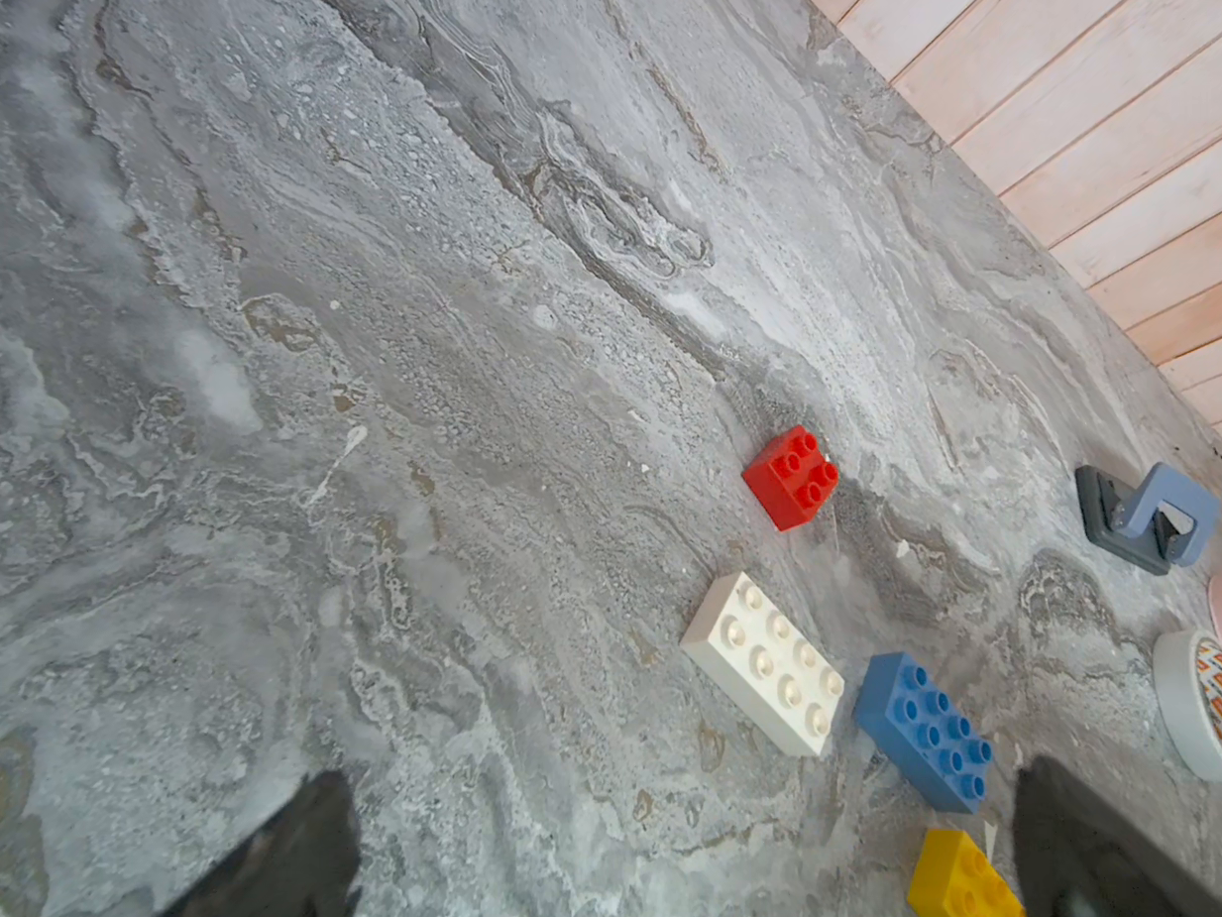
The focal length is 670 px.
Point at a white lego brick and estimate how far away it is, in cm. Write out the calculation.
Location: (746, 643)
Endpoints: (734, 701), (801, 635)
Size in the image = √((801 - 734)² + (701 - 635)²) = 94 px
True size ≈ 3.5 cm
Distance from the camera = focal length · true size / size in the image = 670 · 3.5 / 94 = 24.9 cm
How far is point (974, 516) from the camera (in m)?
0.398
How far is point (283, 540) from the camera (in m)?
0.193
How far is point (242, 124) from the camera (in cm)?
22.8
